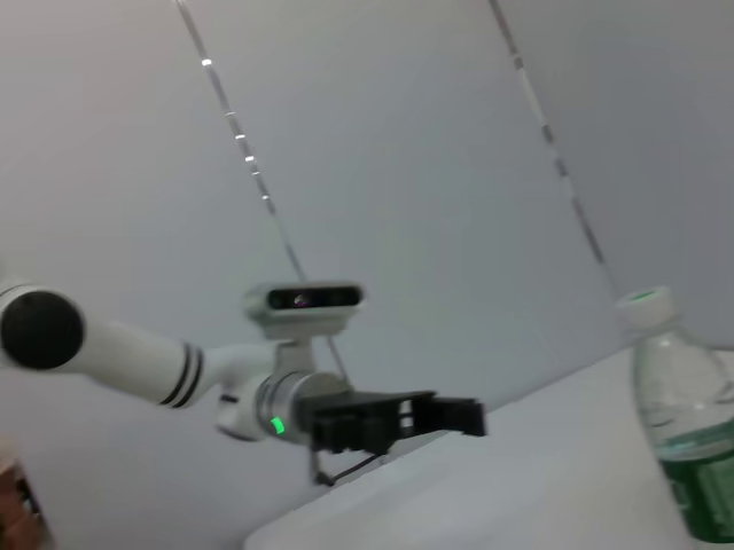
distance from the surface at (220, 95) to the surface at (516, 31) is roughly 41.4 cm
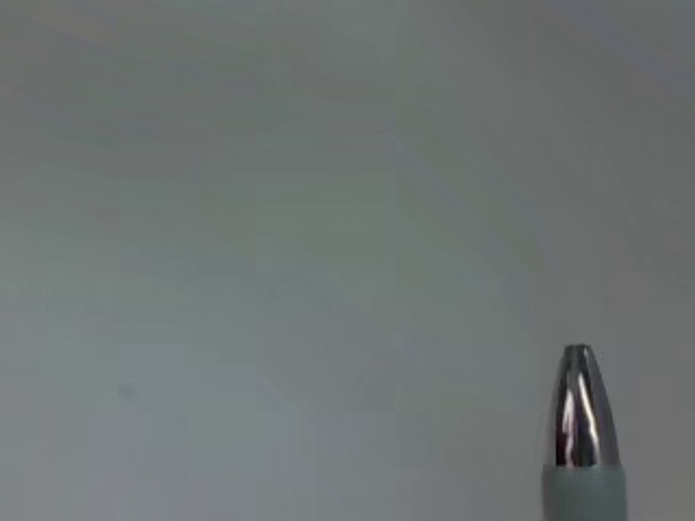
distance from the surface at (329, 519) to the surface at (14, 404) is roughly 7.2 cm
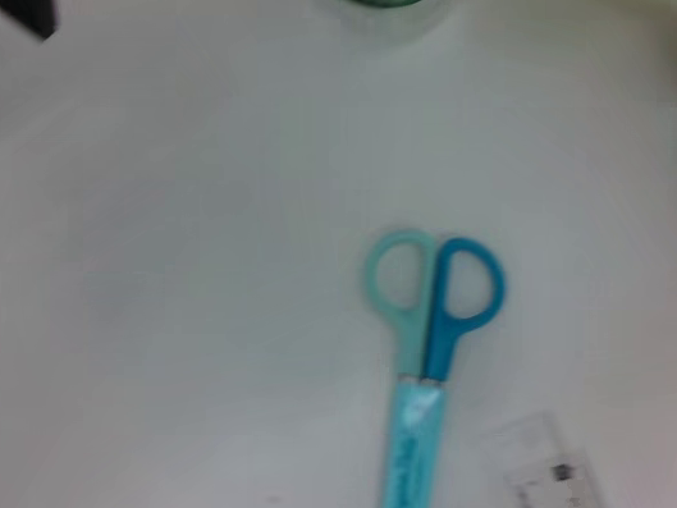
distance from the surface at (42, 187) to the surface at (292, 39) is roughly 11.4 cm
